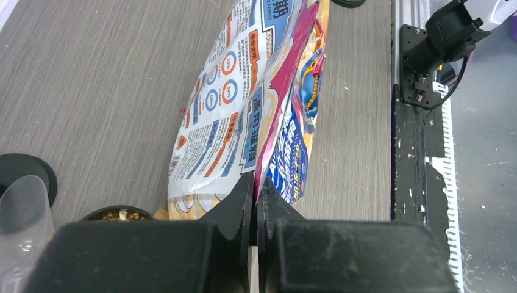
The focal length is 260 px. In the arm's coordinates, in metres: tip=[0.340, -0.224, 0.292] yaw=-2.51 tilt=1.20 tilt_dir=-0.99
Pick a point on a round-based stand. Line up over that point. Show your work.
Round-based stand: at (20, 165)
Spot straight below the gripper: (252, 179)
Gap right in the picture ≈ -0.297 m
Gap up in the picture ≈ 0.063 m
Picture right, in the arm's axes = (cos(yaw), sin(yaw)) = (cos(-2.51), sin(-2.51)) = (-0.807, -0.590)
Picture up, in the arm's axes = (-sin(yaw), cos(yaw)) = (0.590, -0.807)
Move = gap right × picture right + gap up × picture up = -0.297 × (-0.807, -0.590) + 0.063 × (0.590, -0.807) = (0.277, 0.124) m
Goal = tip + move = (0.340, -0.224) + (0.277, 0.124) = (0.617, -0.100) m
Distance to move = √(0.277² + 0.124²) = 0.303 m
Lined up already (within 0.02 m)? 0.303 ≥ 0.02, so no
